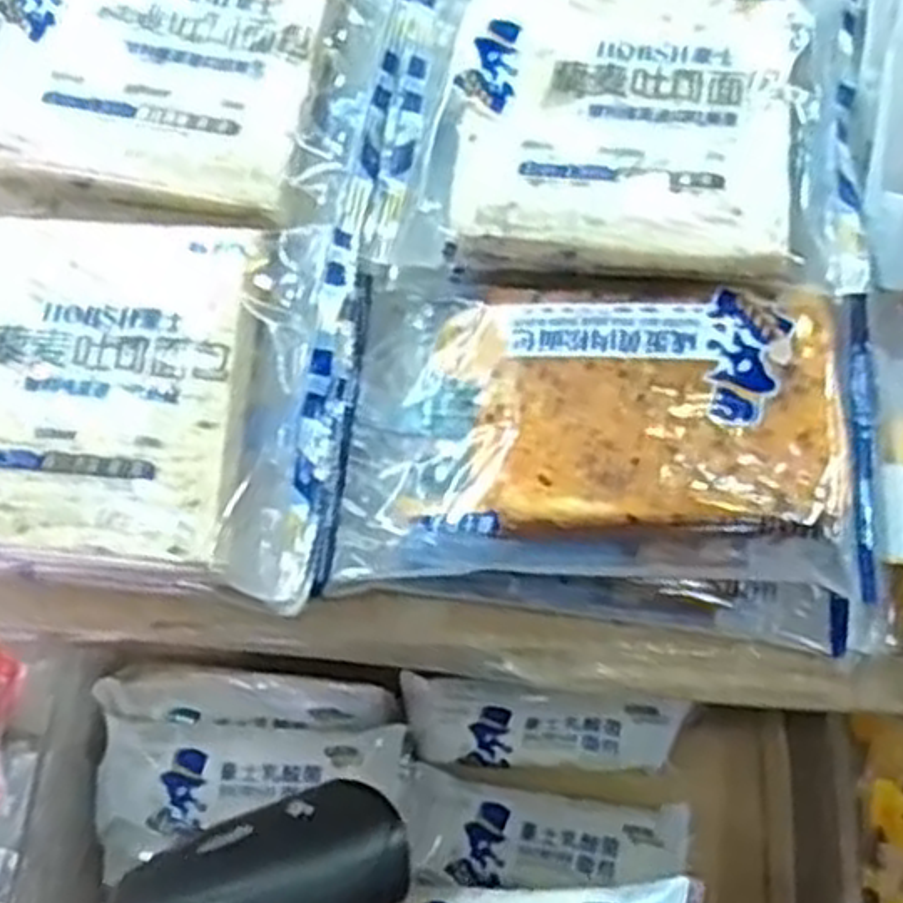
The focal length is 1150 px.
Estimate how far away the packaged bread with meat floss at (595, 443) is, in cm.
33.9
